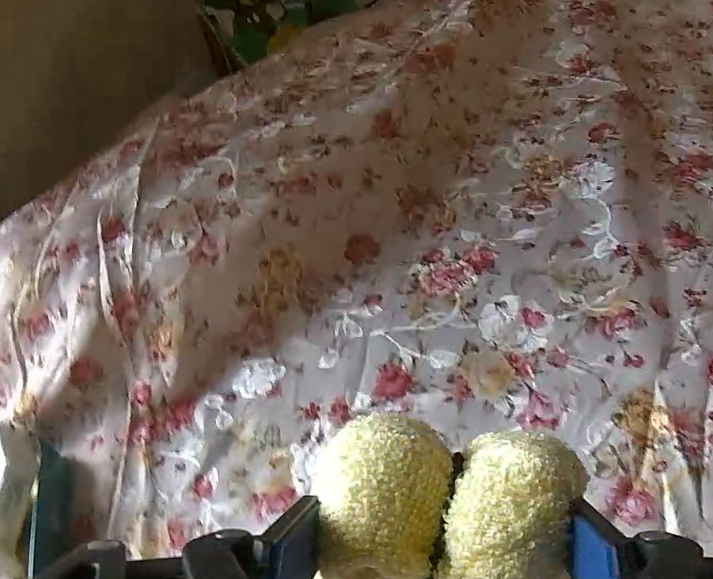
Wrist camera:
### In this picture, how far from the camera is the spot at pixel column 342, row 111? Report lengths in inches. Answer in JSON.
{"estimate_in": 17.8}

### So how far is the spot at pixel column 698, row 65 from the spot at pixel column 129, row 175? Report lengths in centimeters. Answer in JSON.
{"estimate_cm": 51.0}

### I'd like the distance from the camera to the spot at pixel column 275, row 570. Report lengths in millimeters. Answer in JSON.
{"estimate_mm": 99}

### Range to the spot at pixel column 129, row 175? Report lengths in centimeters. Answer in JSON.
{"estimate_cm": 43.0}

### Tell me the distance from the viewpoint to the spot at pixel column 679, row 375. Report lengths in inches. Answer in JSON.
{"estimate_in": 10.3}

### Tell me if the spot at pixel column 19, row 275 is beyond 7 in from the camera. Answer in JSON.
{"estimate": true}

